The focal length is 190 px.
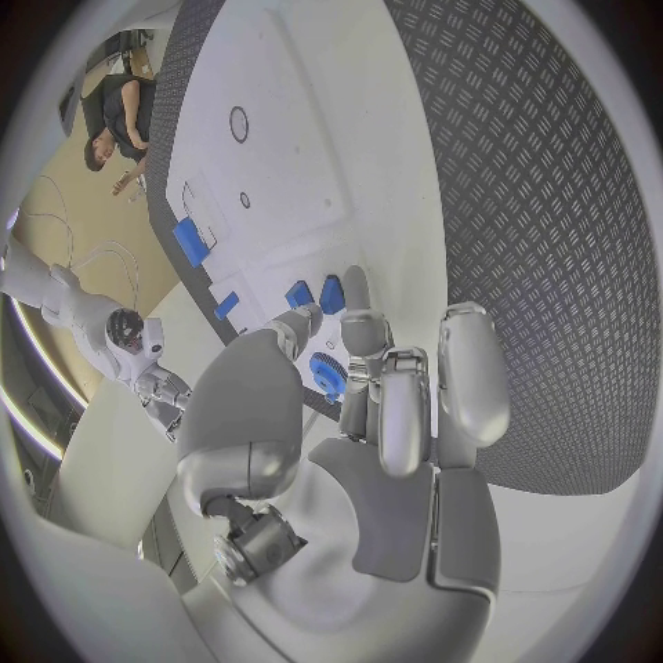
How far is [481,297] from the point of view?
9.3 cm

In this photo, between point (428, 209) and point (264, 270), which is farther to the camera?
point (264, 270)

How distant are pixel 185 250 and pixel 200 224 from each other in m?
0.070

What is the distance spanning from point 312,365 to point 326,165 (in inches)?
7.34

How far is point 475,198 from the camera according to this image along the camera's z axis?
0.220ft

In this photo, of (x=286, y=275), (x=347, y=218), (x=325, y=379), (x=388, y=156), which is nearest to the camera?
(x=388, y=156)

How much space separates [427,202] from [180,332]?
149.2cm

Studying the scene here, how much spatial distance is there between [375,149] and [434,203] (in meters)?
0.036

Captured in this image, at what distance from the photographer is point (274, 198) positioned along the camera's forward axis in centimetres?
11.8

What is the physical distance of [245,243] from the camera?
0.567 ft

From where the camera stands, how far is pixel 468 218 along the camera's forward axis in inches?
2.94

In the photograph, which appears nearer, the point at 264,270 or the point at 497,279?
the point at 497,279

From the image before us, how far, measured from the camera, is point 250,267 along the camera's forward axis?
0.192 metres

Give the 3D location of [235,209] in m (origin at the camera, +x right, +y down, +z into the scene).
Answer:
(-0.094, -0.093, 0.147)

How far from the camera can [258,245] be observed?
16.1 centimetres

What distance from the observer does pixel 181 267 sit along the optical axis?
0.412 m

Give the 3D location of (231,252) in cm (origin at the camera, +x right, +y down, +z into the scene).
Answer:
(-12.6, -7.8, 19.9)

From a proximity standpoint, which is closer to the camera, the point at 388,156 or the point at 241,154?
the point at 388,156

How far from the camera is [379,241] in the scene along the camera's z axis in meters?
0.104

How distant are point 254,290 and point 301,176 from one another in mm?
147

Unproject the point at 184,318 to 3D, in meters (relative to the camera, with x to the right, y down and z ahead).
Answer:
(-1.065, -0.078, 1.070)

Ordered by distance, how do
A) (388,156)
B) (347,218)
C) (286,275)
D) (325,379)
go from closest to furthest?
(388,156) < (347,218) < (286,275) < (325,379)

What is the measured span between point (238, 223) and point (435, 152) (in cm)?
17.2
